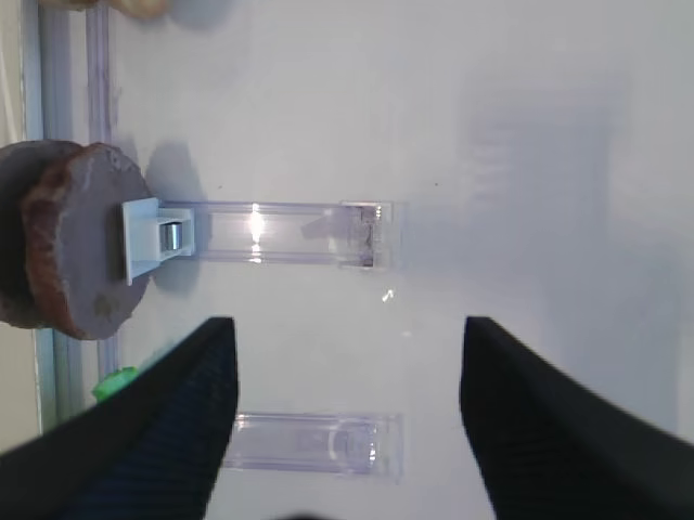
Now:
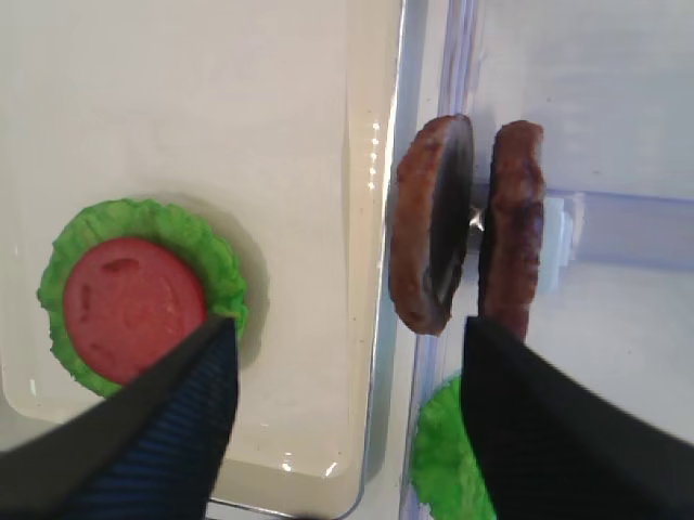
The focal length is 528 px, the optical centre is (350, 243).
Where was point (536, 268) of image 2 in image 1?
[50, 254]
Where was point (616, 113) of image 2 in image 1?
[226, 138]
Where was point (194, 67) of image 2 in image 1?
out of view
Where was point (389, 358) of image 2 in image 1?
[74, 365]
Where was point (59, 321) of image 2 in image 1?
out of view
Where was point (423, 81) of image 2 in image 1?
[71, 116]
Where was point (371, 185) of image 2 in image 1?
hidden
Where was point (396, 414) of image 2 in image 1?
hidden
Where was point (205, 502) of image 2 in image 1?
on the gripper
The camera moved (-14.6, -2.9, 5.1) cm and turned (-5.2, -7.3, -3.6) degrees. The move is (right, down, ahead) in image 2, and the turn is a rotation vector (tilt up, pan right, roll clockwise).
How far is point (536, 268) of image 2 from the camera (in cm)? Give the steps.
Match in image 1: (50, 254)
Lens distortion: small
Without the rotation = (50, 254) rotated by (5.2, 7.3, 3.6) degrees = (134, 191)
Shift in x = 134 - 536 = -402 px
Pixels from centre = 134 - 350 = -216 px
Depth = (focal length * move right - pixels from centre * move ahead) / shift = (528 * (-14.6) - (-216) * 5.1) / (-402) = (-7708.8 - (-1101.6)) / (-402) = -6607.2 / (-402) = 16.4 cm
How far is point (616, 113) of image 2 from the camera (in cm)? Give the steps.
Match in image 1: (226, 138)
Lens distortion: small
Without the rotation = (226, 138) rotated by (5.2, 7.3, 3.6) degrees = (302, 84)
Shift in x = 302 - 616 = -314 px
Pixels from centre = 302 - 350 = -48 px
Depth = (focal length * move right - pixels from centre * move ahead) / shift = (528 * (-14.6) - (-48) * 5.1) / (-314) = (-7708.8 - (-244.8)) / (-314) = -7464 / (-314) = 23.8 cm
